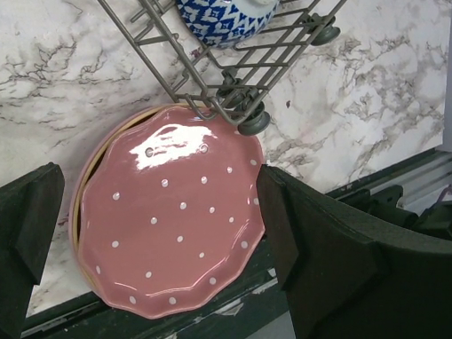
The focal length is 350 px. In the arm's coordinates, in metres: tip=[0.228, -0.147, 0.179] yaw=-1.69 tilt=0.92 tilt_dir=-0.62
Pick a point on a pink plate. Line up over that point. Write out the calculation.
Pink plate: at (173, 228)
Spot straight below the gripper: (59, 136)
Gap right in the picture ≈ 0.093 m
Gap up in the picture ≈ -0.091 m
Picture right, in the arm's axes = (cos(yaw), sin(yaw)) = (cos(-1.69), sin(-1.69)) = (-0.119, -0.993)
Picture up, in the arm's axes = (-sin(yaw), cos(yaw)) = (0.993, -0.119)
Move = gap right × picture right + gap up × picture up = 0.093 × (-0.119, -0.993) + (-0.091) × (0.993, -0.119) = (-0.101, -0.082) m
New position = tip + move = (0.228, -0.147) + (-0.101, -0.082) = (0.127, -0.229) m
Length of the move = √((-0.101)² + (-0.082)²) = 0.130 m
Already lined up (within 0.02 m)? 0.130 ≥ 0.02, so no
